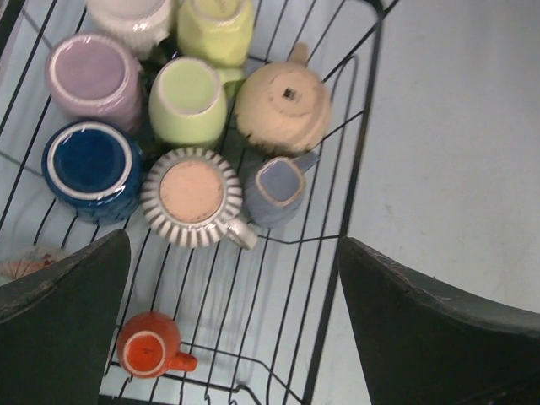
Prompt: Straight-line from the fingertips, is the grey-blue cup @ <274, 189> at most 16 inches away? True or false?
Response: True.

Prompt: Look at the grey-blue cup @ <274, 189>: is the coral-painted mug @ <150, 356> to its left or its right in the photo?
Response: Left.

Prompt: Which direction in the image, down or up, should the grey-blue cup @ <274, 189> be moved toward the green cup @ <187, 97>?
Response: Up.

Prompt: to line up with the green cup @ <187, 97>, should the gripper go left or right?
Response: Left.

